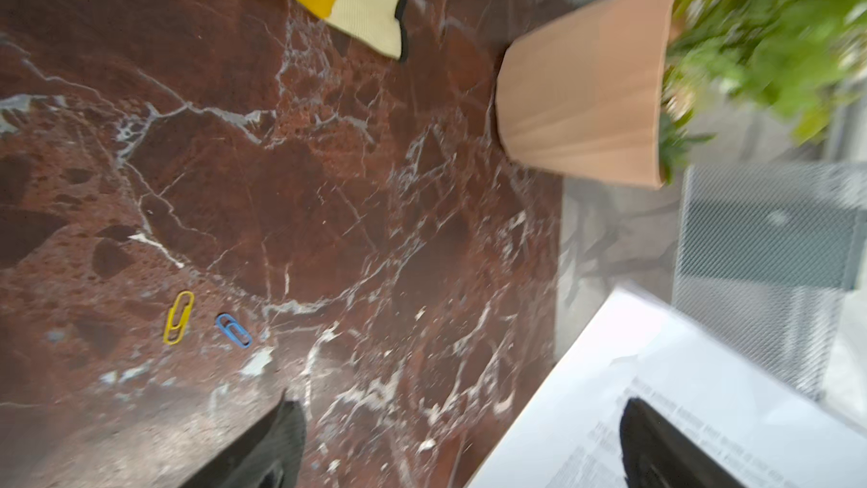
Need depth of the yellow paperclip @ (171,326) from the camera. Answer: 18.2 centimeters
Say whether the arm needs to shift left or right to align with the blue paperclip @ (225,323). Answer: Left
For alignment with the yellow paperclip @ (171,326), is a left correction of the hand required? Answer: Yes
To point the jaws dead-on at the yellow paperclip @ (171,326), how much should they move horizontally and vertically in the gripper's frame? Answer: 16.2 centimeters to the left, 3.8 centimeters down
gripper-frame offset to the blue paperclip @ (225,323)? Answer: 14.7 centimeters to the left, 5.1 centimeters down, 9.6 centimeters forward
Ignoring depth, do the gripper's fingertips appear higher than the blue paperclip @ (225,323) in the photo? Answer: No
